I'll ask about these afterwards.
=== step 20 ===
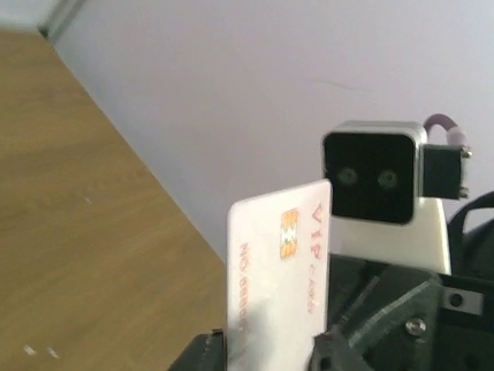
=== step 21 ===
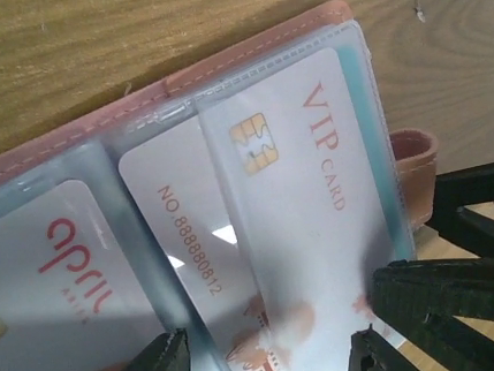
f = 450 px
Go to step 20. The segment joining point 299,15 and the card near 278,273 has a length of 24.4 inches.
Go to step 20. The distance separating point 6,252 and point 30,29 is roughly 17.7 inches.
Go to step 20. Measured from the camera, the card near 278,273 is 3.9 inches away.
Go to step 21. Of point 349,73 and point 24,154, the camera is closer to point 24,154.
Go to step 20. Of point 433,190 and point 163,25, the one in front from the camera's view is point 433,190.
